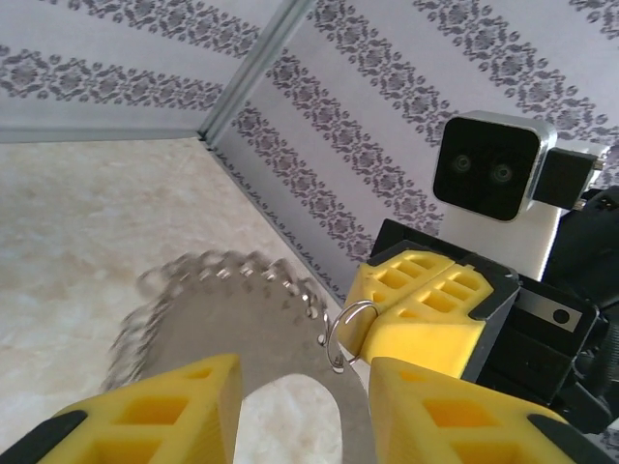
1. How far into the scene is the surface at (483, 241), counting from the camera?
0.185 m
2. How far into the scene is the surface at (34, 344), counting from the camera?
0.352 m
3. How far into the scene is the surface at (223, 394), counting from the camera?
0.078 m
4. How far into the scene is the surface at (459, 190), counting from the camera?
0.180 m
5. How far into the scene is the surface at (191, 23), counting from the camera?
0.591 m
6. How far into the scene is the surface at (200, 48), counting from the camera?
0.650 m
